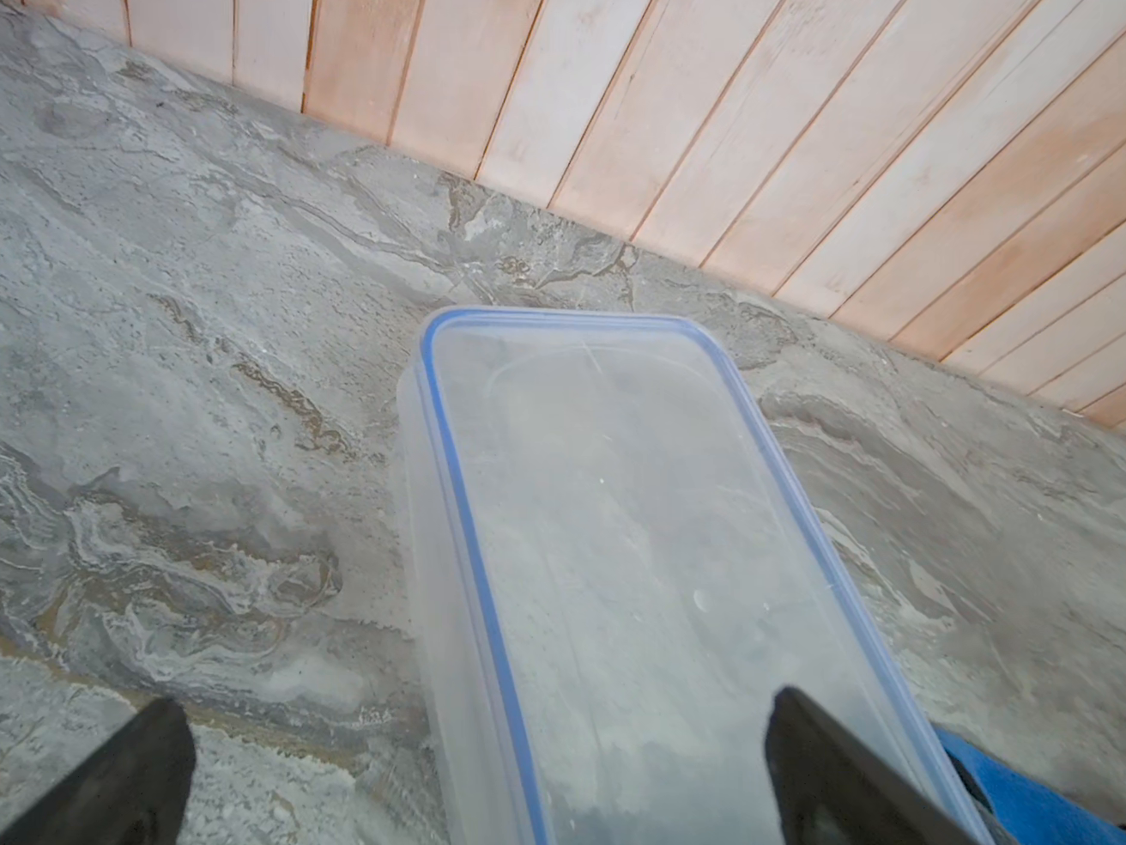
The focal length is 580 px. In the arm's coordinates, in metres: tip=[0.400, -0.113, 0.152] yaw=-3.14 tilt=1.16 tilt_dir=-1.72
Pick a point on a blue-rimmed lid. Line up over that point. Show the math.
Blue-rimmed lid: pixel (663, 592)
Where the gripper would land: (342, 801)
Error right in the image ≈ 0.146 m
Error up in the image ≈ 0.085 m
Image right, in the arm's axes = (cos(yaw), sin(yaw)) = (cos(-3.14), sin(-3.14)) = (-1.000, -0.002)
Image up, in the arm's axes = (-sin(yaw), cos(yaw)) = (0.002, -1.000)
Move = error right × image right + error up × image up = 0.146 × (-1.000, -0.002) + 0.085 × (0.002, -1.000) = (-0.146, -0.085) m
New position = tip + move = (0.400, -0.113) + (-0.146, -0.085) = (0.254, -0.198) m
Length of the move = √((-0.146)² + (-0.085)²) = 0.169 m
Lined up before the move (within 0.02 m)? 0.169 ≥ 0.02, so no
